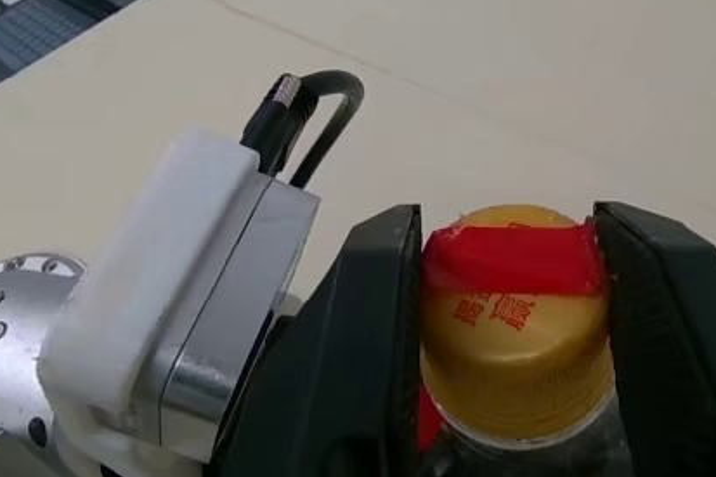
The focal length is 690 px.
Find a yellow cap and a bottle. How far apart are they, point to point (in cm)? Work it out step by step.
Yellow cap: pixel (514, 365), depth: about 8.7 cm
Bottle: pixel (560, 469), depth: about 10.6 cm
Offset across the image: about 2.4 cm
Depth offset = 10.6 - 8.7 = 1.9 cm
Total distance = sqrt(offset across the image^2 + depth offset^2) = sqrt(2.4^2 + 1.9^2) = 3.1 cm
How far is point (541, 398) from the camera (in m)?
0.09
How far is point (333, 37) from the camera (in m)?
0.51
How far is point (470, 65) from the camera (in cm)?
45.9
